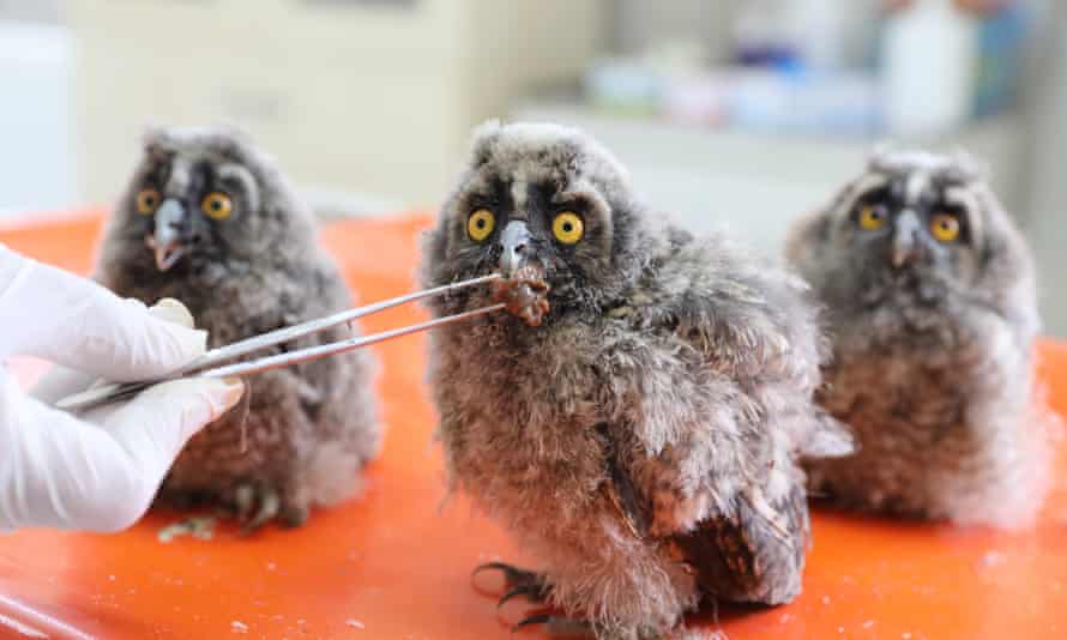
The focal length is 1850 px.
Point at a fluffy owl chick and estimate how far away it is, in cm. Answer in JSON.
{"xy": [239, 294], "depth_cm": 68.9}
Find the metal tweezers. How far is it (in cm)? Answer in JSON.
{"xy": [285, 334], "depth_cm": 59.9}
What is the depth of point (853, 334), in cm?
71.4
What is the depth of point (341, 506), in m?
0.729
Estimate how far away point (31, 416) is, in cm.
54.8
